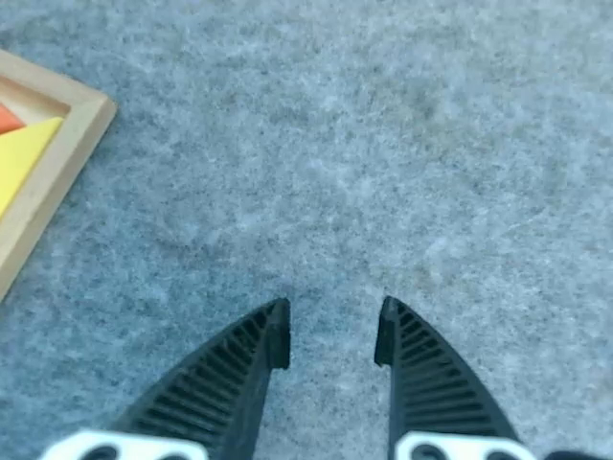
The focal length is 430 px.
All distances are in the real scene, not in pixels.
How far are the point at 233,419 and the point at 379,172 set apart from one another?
98 millimetres

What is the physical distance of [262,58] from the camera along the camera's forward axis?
0.533ft

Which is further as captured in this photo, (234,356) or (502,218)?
(502,218)

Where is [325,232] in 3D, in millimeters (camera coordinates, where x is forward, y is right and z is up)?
(148, 3, -1)

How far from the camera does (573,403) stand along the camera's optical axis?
0.449 ft

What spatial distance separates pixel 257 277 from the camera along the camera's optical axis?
14.5 centimetres

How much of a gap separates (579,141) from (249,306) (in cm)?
13.1

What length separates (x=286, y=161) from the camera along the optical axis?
0.154 metres

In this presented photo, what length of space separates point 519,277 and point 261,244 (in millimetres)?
87

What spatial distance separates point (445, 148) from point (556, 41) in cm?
6.3

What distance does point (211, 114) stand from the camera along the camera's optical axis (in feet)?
0.517

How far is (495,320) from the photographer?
14.3cm

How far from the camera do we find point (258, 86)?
6.29 inches

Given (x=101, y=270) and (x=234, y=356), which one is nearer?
(x=234, y=356)

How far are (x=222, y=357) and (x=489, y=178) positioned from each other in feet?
0.358

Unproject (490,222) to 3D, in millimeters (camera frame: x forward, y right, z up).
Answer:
(149, 60, 3)

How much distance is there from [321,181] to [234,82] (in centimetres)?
5.0

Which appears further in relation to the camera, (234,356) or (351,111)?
(351,111)

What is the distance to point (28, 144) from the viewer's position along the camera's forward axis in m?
0.145

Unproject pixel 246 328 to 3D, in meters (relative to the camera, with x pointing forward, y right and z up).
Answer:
(0.112, -0.018, -0.025)

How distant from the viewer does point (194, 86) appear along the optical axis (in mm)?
160
